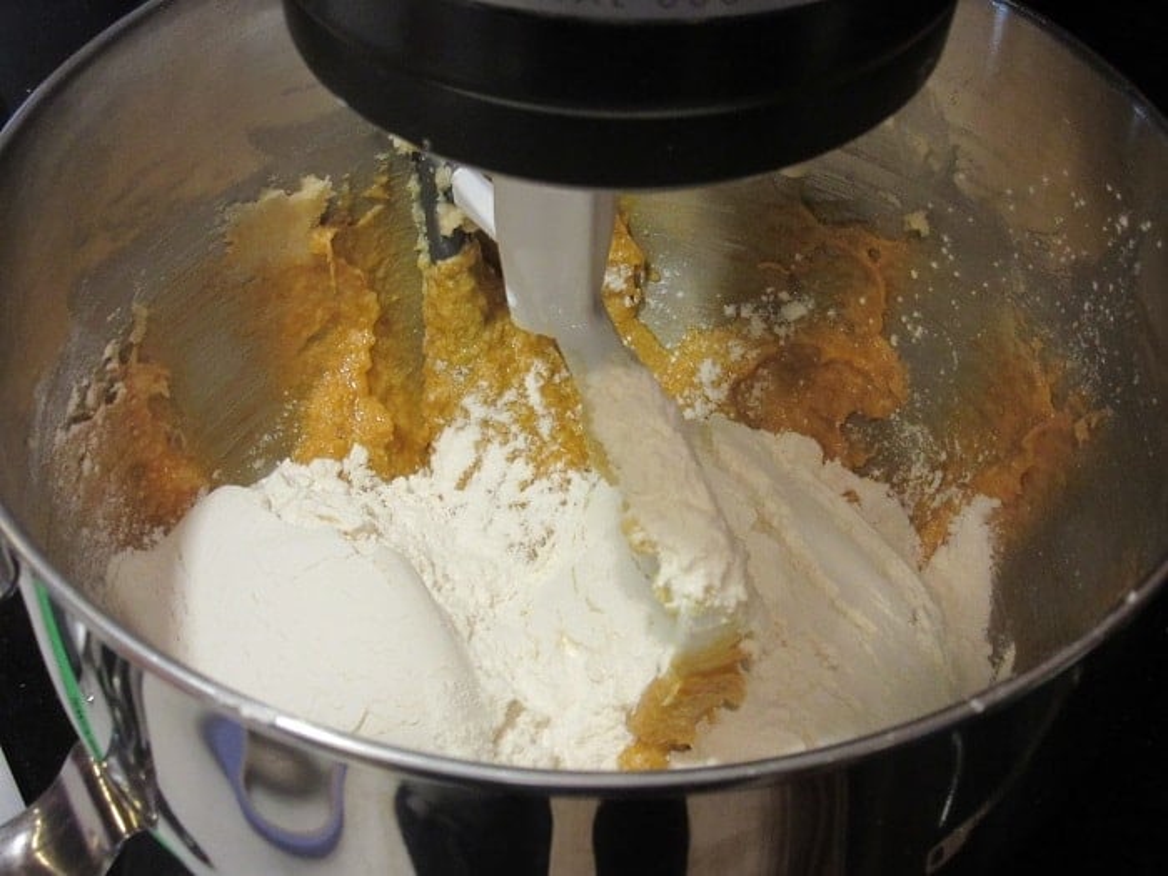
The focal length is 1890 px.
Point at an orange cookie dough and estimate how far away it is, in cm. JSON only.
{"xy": [513, 369], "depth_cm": 36.1}
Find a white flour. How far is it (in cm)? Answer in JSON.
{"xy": [556, 604], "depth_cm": 33.2}
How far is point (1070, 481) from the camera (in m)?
0.311
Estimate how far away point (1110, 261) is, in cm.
30.3
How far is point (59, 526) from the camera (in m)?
0.296
